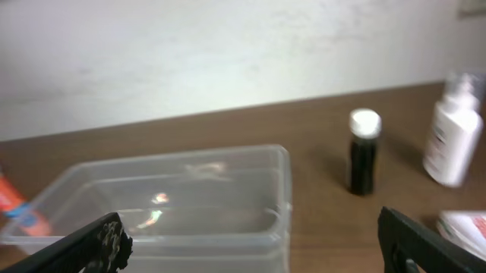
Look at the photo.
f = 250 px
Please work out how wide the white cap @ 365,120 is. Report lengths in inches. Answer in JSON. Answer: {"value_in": 1.3}
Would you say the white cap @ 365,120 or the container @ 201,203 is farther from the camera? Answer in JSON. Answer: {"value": "container"}
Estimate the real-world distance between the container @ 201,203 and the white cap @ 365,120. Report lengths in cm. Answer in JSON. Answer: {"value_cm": 25.3}
